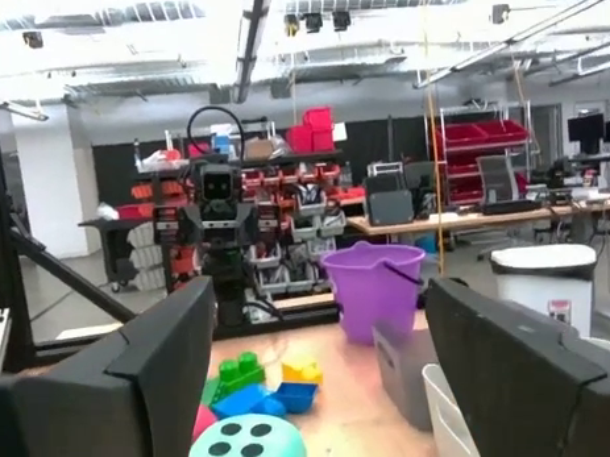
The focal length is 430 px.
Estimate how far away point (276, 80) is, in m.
4.948
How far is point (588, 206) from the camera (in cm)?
235.9
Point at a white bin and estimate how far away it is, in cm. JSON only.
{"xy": [546, 271], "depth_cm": 192.3}
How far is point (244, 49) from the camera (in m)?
4.434
